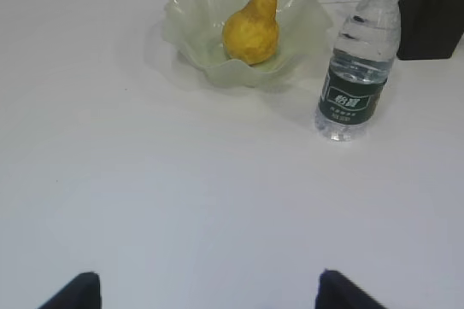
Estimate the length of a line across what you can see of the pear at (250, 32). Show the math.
Actual span: about 7.1 cm
Opposite edges: (222, 32), (278, 32)
Span in the image = 278 - 222 = 56 px
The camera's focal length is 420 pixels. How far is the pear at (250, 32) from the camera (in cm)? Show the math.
Distance = focal length * actual span / span in the image = 420 * 7.1 / 56 = 53.2 cm
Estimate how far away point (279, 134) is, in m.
0.48
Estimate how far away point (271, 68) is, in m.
0.55
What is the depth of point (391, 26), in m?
0.39
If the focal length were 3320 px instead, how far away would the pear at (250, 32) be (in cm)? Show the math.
Distance = focal length * actual span / span in the image = 3320 * 7.1 / 56 = 420.9 cm
